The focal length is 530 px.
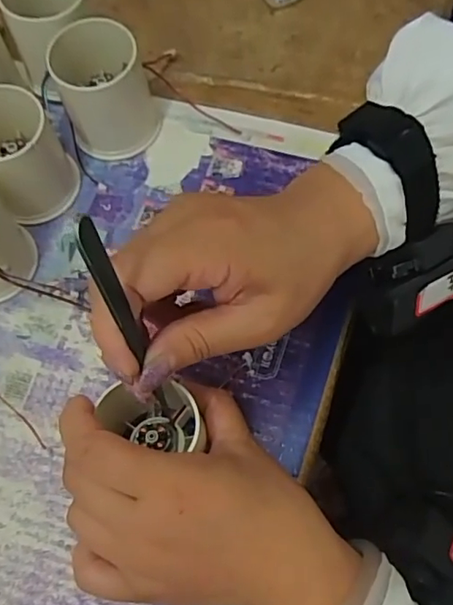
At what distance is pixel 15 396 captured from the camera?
0.301 metres

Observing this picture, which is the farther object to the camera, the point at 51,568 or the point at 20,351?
the point at 20,351

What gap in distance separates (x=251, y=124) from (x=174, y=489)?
25.1cm

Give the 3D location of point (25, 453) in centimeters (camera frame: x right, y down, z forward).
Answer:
(-10.9, 8.5, 28.5)

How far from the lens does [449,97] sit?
27.8cm

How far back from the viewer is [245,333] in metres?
0.225

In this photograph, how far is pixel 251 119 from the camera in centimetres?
37.4

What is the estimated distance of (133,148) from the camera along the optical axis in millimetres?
369

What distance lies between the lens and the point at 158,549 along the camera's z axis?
204 mm

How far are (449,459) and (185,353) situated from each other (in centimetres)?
21.8

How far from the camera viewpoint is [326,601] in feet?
0.647

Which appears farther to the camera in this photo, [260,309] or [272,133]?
[272,133]

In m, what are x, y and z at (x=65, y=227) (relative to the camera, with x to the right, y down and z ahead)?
(-0.097, -0.039, 0.351)

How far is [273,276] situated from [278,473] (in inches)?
3.44

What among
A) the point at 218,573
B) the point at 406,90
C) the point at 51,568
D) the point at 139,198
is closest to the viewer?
the point at 218,573

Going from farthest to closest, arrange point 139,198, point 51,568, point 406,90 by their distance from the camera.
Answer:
point 139,198 → point 406,90 → point 51,568

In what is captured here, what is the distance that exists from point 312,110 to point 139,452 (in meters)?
0.257

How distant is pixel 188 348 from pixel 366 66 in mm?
258

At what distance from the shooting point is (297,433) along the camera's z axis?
0.912ft

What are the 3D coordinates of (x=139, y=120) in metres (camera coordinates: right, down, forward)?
(-0.053, -0.107, 0.378)

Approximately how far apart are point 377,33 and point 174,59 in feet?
0.445

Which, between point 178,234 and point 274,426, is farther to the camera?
point 274,426

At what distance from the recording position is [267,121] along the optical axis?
373 mm
